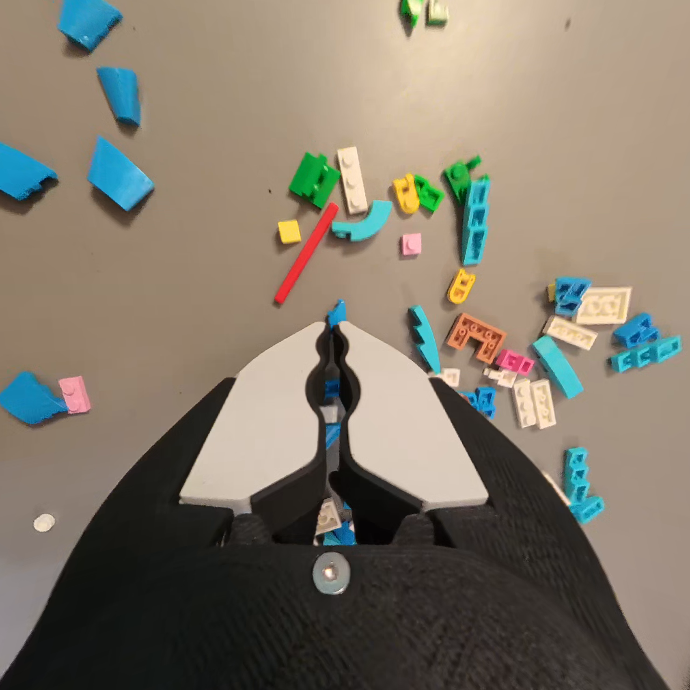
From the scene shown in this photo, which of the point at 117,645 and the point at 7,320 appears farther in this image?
the point at 7,320

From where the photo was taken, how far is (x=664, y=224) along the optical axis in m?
0.16

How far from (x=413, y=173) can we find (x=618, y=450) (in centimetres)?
17.9

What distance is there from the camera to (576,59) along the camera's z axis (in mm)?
139

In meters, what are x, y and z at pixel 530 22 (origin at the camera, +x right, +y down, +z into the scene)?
(0.074, -0.130, 0.134)

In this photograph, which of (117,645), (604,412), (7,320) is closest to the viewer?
(117,645)

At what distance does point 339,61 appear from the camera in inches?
5.13

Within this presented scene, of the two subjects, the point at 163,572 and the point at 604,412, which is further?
the point at 604,412

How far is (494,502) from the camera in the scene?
65 mm

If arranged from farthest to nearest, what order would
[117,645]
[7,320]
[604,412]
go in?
[604,412], [7,320], [117,645]

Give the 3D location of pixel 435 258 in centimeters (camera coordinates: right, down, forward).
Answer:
(4.1, -3.9, 15.0)

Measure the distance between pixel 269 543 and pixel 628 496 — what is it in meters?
0.22

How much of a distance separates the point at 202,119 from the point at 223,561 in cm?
15.2

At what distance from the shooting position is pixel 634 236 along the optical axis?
15.7 cm

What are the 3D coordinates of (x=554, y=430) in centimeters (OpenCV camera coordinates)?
(10.8, 4.4, 17.4)

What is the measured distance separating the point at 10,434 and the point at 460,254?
8.79 inches

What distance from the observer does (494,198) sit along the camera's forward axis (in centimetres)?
14.7

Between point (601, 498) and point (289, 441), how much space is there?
19.9 cm

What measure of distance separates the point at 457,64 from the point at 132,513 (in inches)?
7.28

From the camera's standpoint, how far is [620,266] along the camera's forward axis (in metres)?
0.16

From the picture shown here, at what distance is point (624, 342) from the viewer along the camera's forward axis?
0.536 feet

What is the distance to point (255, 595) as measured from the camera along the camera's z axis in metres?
0.05
